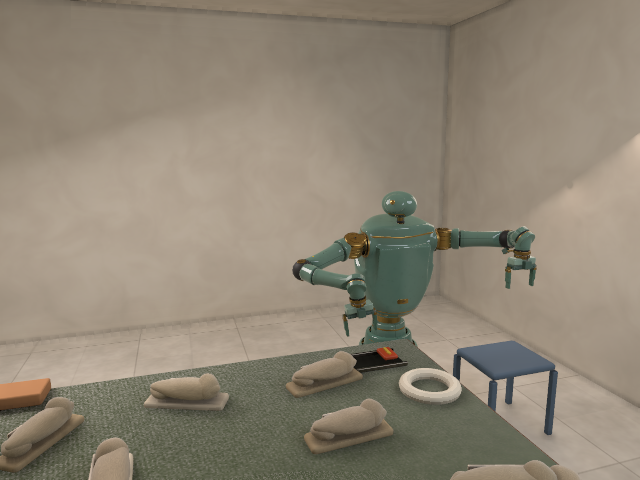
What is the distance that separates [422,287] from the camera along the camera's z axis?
2.40m

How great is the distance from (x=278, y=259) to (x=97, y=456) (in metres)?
3.21

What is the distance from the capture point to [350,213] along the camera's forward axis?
457.3cm

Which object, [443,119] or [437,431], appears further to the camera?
[443,119]

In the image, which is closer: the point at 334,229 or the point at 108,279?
the point at 108,279

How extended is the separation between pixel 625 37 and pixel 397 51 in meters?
2.00

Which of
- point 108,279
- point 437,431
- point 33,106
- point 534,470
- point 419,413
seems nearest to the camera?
point 534,470

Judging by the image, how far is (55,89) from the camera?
366.8cm

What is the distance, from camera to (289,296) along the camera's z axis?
4552mm

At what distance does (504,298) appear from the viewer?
158.45 inches

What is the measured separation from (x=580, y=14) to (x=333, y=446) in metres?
3.14

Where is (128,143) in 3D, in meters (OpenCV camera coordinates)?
(-1.555, -0.784, 3.890)

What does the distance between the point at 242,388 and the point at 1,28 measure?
339.4cm

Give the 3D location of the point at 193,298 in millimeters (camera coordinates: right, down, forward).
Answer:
(-1132, 524, 4287)

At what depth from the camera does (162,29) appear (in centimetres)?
380.4

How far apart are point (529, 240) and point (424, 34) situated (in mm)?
3102

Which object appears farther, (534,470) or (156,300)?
(156,300)

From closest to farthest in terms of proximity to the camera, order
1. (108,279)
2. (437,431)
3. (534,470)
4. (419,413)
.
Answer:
(534,470) < (437,431) < (419,413) < (108,279)

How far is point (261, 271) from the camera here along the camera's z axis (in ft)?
14.51

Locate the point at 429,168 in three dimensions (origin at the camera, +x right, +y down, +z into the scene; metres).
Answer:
(1.081, -0.706, 4.727)

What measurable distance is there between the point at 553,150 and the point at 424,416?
8.377 feet

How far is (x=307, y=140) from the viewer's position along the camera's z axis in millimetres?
4316

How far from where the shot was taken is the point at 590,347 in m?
3.21
